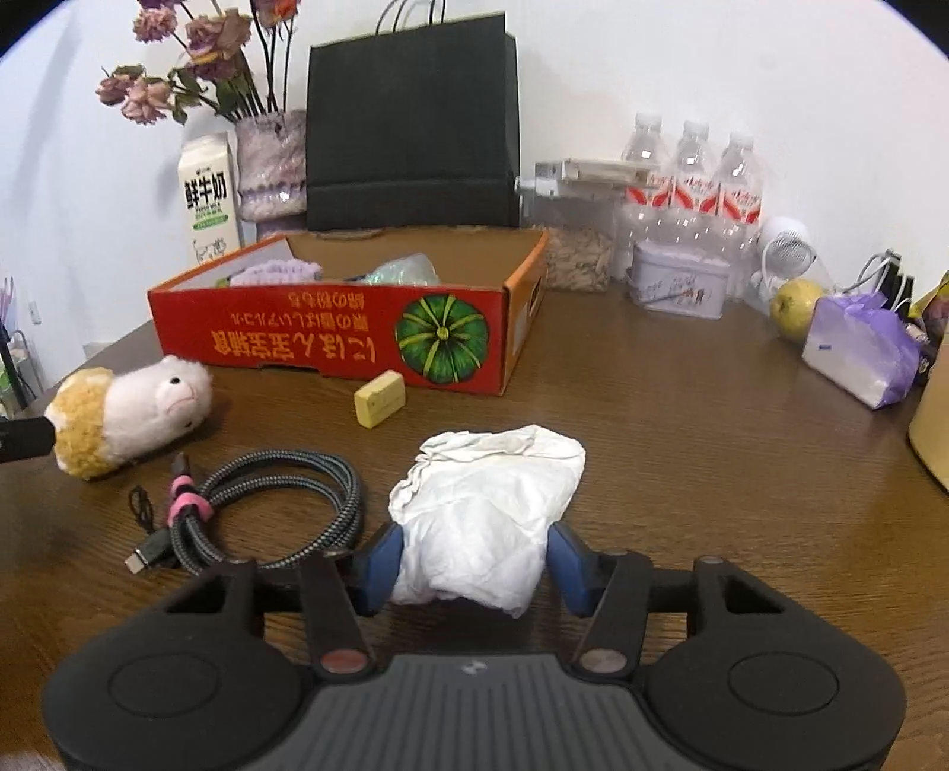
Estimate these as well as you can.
[request] Which side of the image would the small yellow block at [381, 397] move toward on its way to the pear, the left or the right?
[reply] right
[request] to bring the tin at [678, 287] to the crumpled white paper wad, closer to camera or farther from camera?
[reply] closer
[request] quick depth q: does the crumpled white paper wad need to go farther from the cam or closer to the cam to get to the small yellow block at [381, 397]?
[reply] farther
[request] Taking the crumpled white paper wad as the fixed target, in which direction, right or left, must the pear travel within the frame?
[reply] left
[request] The crumpled white paper wad stays put while the pear is moved to it. Is that move closer to the camera or farther from the camera?
[reply] closer
